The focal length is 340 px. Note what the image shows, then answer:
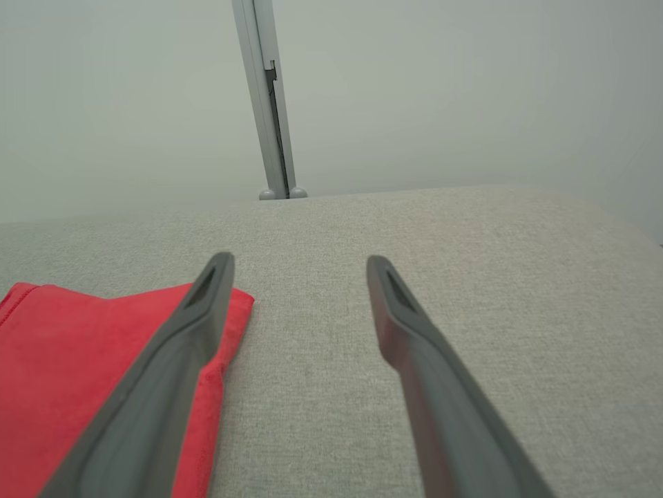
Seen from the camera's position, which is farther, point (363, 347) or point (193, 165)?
point (193, 165)

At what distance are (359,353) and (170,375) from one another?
0.188 meters

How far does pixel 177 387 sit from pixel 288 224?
0.335 meters

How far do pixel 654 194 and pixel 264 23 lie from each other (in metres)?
0.834

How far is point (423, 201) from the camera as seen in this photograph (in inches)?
16.72

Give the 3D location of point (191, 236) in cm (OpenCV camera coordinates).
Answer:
(-16.5, -1.5, 38.8)

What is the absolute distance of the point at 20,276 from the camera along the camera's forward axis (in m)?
0.340

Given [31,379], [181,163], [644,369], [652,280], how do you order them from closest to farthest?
[31,379], [644,369], [652,280], [181,163]

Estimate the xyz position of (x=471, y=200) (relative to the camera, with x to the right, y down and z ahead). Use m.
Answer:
(0.168, -0.058, 0.419)

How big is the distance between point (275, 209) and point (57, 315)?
0.851 ft

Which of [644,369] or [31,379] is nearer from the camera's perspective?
[31,379]

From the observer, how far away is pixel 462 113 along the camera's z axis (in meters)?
0.643

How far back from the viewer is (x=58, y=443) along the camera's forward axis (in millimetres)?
180

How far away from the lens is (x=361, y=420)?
0.665 ft

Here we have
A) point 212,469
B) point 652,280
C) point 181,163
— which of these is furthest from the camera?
point 181,163

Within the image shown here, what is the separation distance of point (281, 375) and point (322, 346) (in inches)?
1.38

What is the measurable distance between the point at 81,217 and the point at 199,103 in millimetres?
319

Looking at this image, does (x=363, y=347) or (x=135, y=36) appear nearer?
(x=363, y=347)

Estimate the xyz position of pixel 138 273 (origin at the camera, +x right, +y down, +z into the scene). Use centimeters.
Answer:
(-19.6, 2.5, 32.8)

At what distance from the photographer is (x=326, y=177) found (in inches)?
28.79

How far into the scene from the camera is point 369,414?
205 millimetres

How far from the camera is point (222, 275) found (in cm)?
9.2

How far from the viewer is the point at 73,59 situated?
1.963ft
